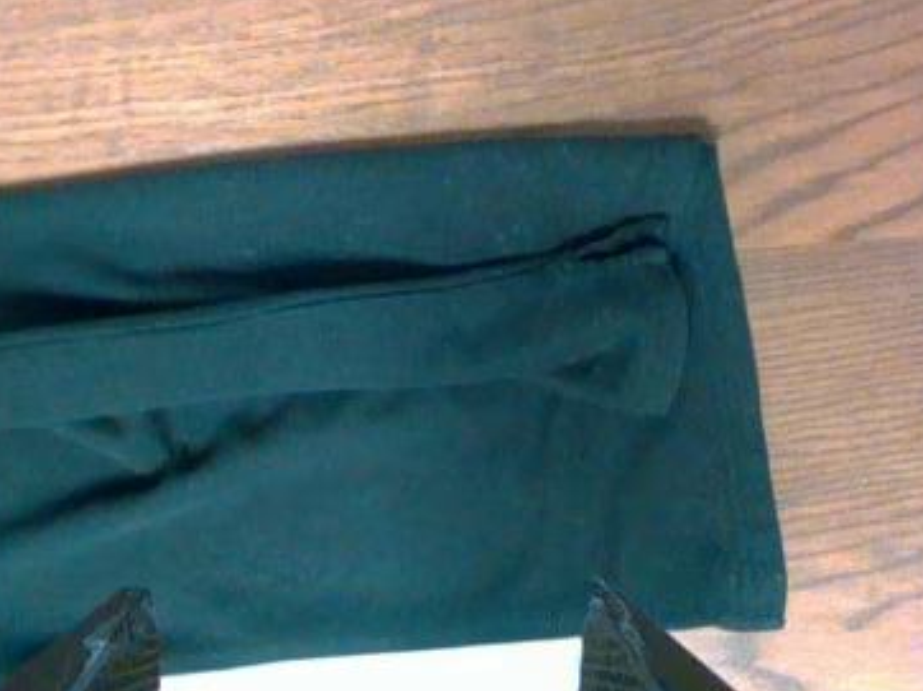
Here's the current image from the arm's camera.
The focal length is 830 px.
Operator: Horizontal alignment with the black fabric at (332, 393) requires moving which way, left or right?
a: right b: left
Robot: b
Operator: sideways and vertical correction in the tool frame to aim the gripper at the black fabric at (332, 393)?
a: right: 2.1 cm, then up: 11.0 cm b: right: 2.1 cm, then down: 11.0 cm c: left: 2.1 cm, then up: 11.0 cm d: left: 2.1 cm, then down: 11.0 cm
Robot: d
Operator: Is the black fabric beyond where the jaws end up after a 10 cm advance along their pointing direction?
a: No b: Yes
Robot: b
